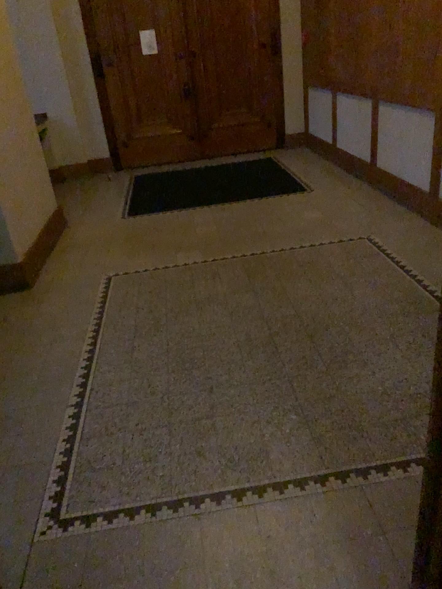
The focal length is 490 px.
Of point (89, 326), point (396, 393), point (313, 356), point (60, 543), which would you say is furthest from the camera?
point (89, 326)

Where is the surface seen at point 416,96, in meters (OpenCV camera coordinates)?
(1.60, -1.56, 4.01)

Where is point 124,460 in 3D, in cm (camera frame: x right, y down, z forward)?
(-40, 72, 205)

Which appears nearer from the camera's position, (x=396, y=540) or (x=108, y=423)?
(x=396, y=540)

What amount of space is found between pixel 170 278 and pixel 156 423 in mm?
1593

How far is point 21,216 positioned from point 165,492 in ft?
9.11

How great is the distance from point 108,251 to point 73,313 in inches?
44.2

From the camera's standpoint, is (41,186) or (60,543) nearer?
(60,543)

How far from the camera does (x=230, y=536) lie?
167 cm

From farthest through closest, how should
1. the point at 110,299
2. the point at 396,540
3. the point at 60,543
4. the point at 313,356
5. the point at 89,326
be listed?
the point at 110,299 > the point at 89,326 > the point at 313,356 > the point at 60,543 > the point at 396,540

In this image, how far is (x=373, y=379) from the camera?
2.34m

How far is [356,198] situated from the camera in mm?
4930

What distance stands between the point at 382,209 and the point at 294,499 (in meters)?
3.39

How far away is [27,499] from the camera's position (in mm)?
1909

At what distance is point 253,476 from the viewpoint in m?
1.90

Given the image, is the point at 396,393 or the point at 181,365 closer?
the point at 396,393

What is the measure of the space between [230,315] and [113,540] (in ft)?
5.24

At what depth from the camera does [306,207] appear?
15.9 ft

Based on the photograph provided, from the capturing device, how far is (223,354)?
8.83ft

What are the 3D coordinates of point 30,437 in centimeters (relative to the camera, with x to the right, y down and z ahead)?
(-87, 68, 224)

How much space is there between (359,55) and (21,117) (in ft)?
10.9

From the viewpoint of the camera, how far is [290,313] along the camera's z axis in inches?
119

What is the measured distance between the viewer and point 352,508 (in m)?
1.72
